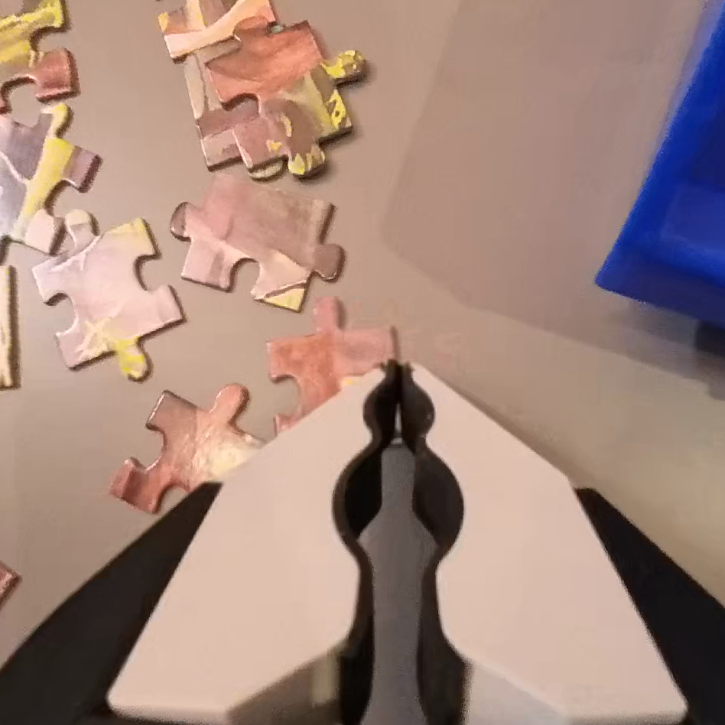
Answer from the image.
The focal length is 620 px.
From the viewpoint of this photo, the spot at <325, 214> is 17.1 cm away.
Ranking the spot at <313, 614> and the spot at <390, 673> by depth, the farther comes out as the spot at <390, 673>.
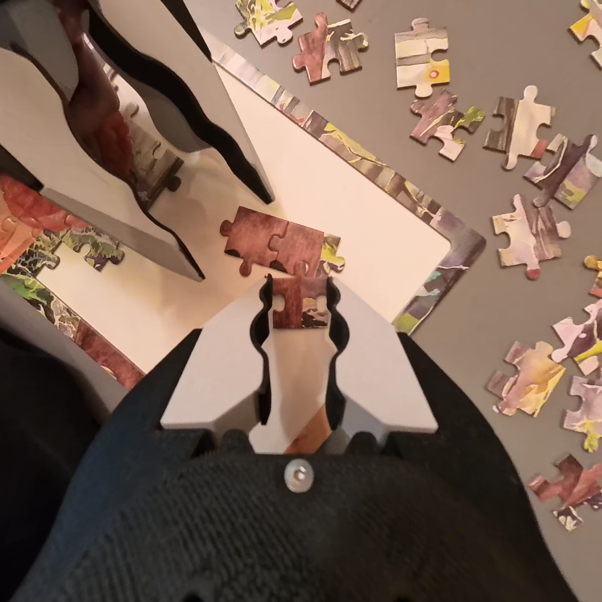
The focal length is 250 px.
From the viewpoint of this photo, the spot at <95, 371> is 16.9 cm away.
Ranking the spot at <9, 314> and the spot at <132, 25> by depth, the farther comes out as the spot at <9, 314>.
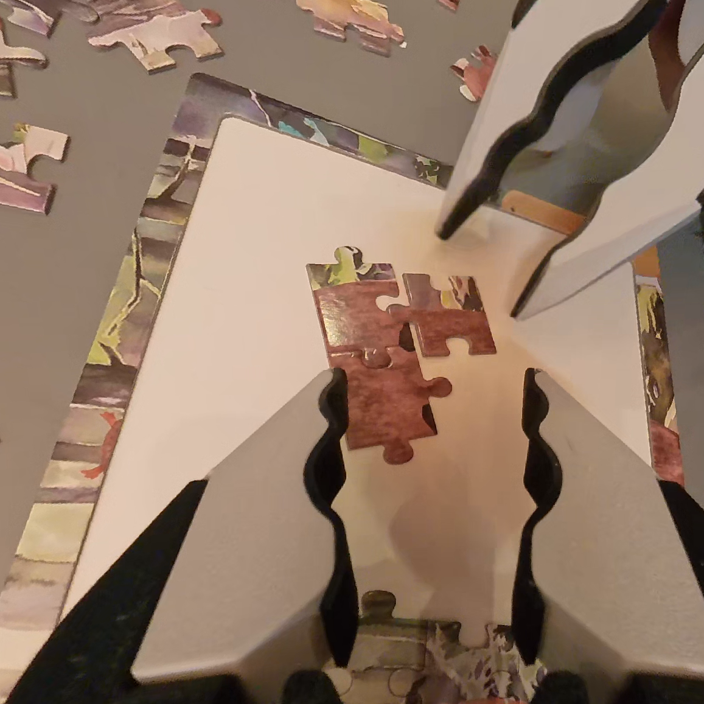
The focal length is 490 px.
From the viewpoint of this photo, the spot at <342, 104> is 22.5 cm away.
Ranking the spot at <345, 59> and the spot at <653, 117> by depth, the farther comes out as the spot at <653, 117>.
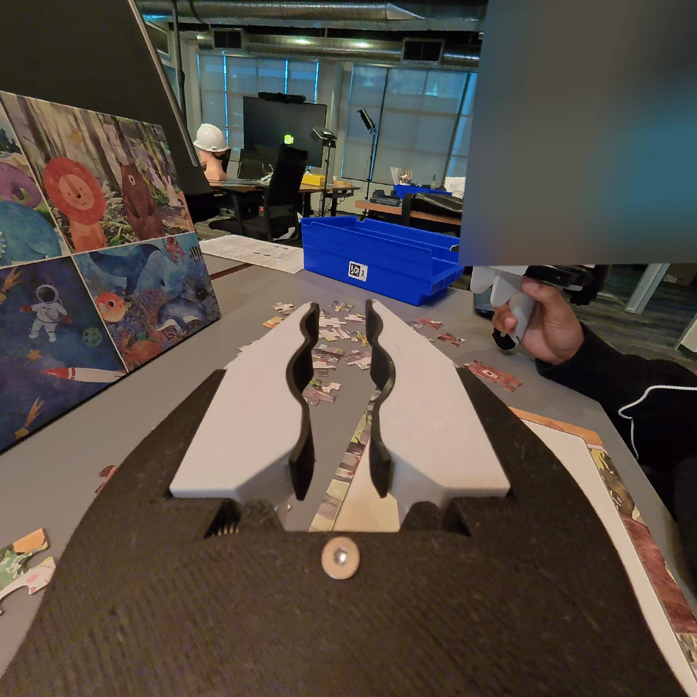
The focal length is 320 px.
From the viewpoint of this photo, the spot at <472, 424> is 7.9 cm away.
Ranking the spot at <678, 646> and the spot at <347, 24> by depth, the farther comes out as the spot at <347, 24>.
